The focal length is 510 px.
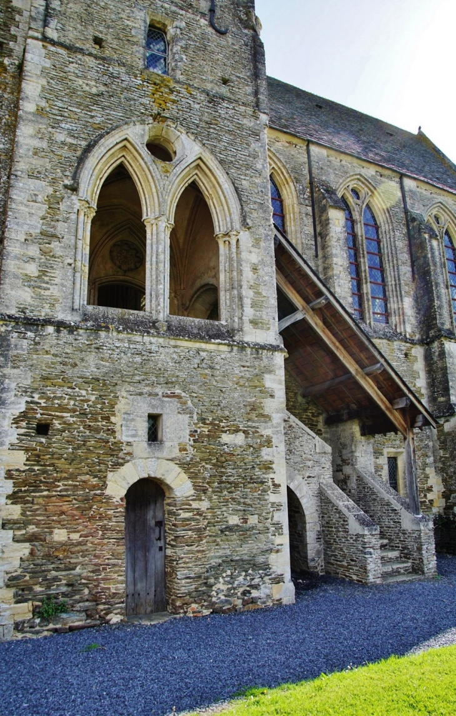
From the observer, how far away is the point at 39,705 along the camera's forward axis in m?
4.27

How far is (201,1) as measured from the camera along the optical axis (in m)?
9.69

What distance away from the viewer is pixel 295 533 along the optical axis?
394 inches

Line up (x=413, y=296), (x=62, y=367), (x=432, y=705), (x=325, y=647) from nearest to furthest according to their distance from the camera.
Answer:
1. (x=432, y=705)
2. (x=325, y=647)
3. (x=62, y=367)
4. (x=413, y=296)

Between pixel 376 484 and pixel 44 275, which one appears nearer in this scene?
pixel 44 275

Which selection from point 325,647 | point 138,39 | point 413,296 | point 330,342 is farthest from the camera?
point 413,296

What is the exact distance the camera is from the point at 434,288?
14398 millimetres

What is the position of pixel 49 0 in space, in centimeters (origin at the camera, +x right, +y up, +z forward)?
(-283, 568, 808)

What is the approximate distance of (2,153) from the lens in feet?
26.5

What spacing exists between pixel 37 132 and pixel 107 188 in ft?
10.4

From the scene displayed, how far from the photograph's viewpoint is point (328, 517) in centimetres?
972

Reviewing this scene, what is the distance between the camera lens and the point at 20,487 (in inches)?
248

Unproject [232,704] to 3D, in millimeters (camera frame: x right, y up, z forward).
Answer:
(34, -2923, 4293)

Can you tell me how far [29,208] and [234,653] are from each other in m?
6.24

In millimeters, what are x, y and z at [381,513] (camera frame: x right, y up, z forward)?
(3224, -3264, 10695)

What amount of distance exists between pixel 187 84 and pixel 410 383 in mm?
9300

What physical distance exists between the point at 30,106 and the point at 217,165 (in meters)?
3.04

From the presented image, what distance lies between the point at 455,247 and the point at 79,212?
13.3 meters

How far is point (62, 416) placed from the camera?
265 inches

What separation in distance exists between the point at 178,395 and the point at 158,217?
2901 millimetres

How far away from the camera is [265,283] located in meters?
8.69

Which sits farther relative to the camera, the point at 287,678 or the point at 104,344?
the point at 104,344
